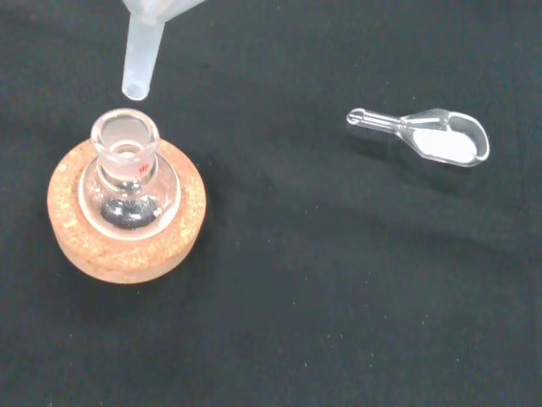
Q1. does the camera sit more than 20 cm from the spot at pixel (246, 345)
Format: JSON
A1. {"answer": true}

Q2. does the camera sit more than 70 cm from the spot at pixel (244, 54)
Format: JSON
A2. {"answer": false}

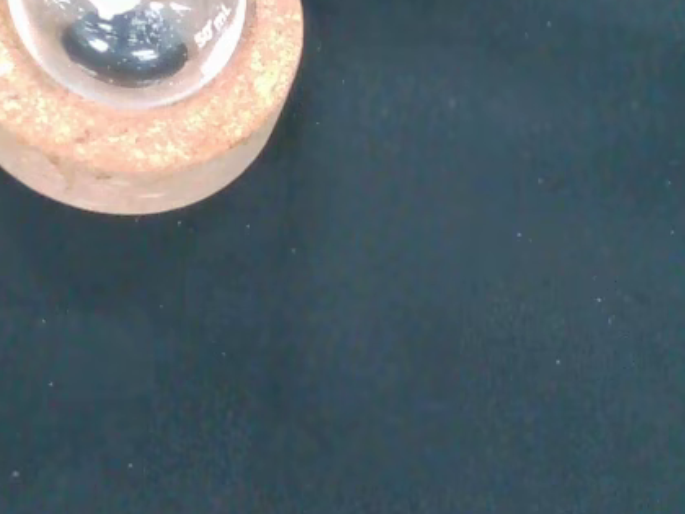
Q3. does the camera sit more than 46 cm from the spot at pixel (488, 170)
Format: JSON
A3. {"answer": false}

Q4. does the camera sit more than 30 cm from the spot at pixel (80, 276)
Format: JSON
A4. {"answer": false}

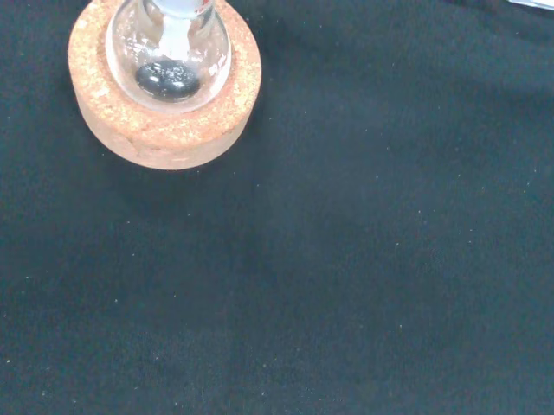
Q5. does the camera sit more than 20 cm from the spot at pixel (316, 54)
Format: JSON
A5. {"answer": true}

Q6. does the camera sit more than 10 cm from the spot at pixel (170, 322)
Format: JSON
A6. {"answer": true}

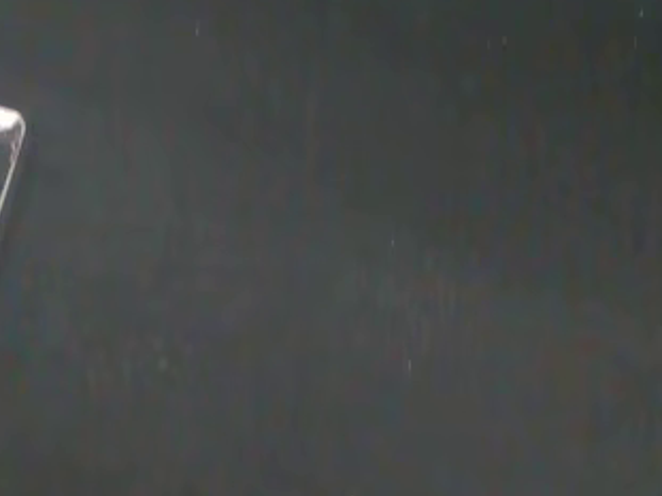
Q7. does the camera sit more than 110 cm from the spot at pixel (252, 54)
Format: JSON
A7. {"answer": false}

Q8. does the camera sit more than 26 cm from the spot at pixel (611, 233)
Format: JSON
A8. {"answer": true}

